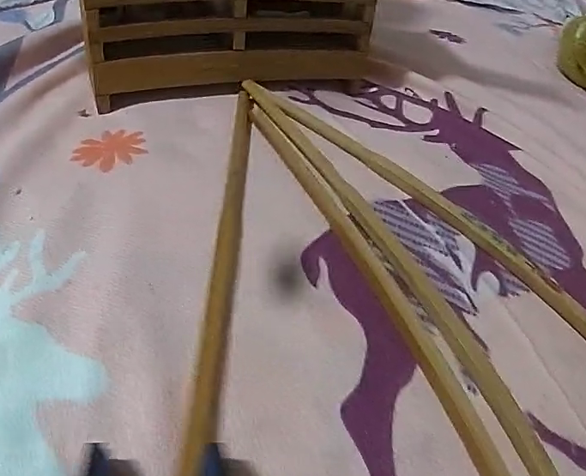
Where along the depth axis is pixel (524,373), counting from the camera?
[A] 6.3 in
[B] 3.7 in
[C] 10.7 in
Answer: A
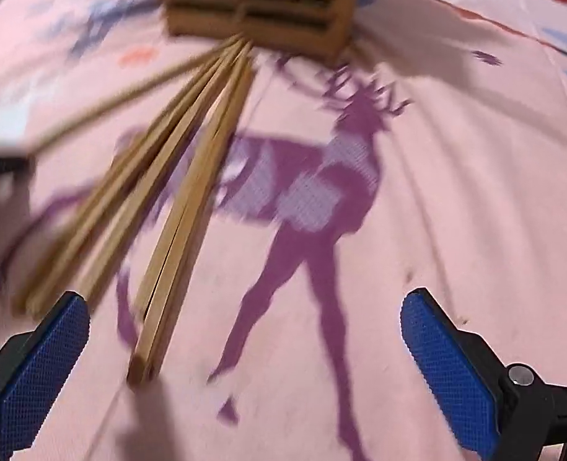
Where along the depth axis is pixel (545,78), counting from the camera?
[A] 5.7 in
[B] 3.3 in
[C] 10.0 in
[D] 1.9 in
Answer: C
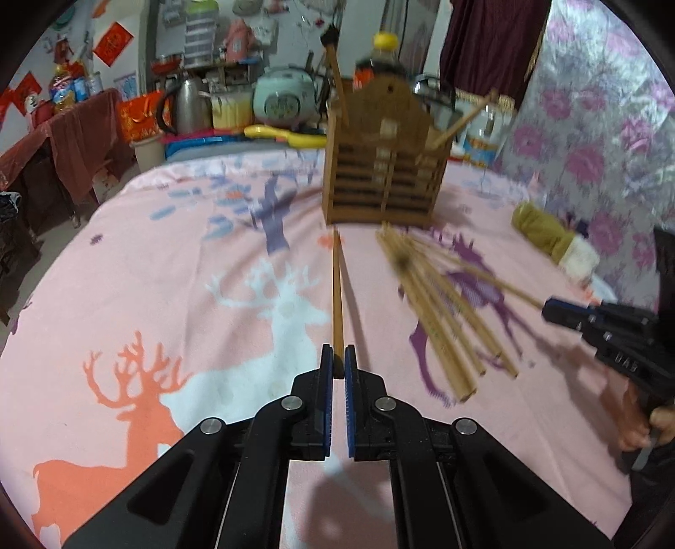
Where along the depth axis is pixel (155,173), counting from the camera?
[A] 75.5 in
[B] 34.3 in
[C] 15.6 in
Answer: C
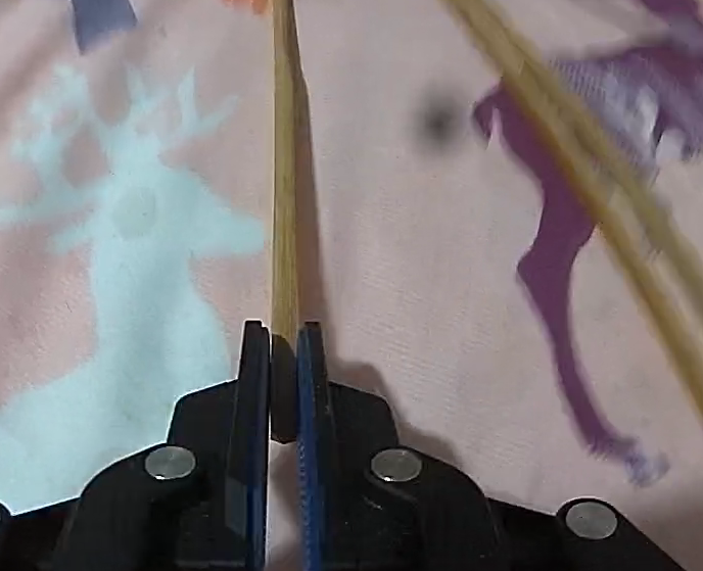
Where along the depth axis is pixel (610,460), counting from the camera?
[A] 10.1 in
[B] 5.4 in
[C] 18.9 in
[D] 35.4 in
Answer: B
